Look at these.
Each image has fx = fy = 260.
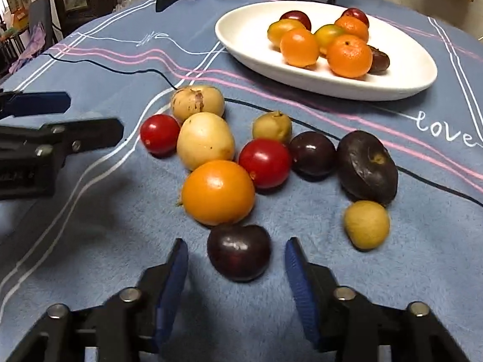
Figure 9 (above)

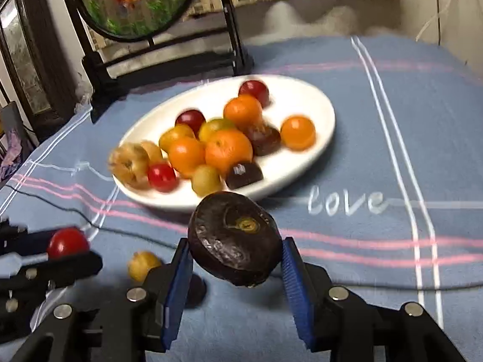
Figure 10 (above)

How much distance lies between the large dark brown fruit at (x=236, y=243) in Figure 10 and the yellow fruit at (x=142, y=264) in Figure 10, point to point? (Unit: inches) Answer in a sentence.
Measured point to point, the large dark brown fruit at (x=236, y=243) in Figure 10 and the yellow fruit at (x=142, y=264) in Figure 10 are 4.3 inches apart.
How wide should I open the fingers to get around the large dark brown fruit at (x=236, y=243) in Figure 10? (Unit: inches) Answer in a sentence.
The estimated width of the large dark brown fruit at (x=236, y=243) in Figure 10 is 1.7 inches.
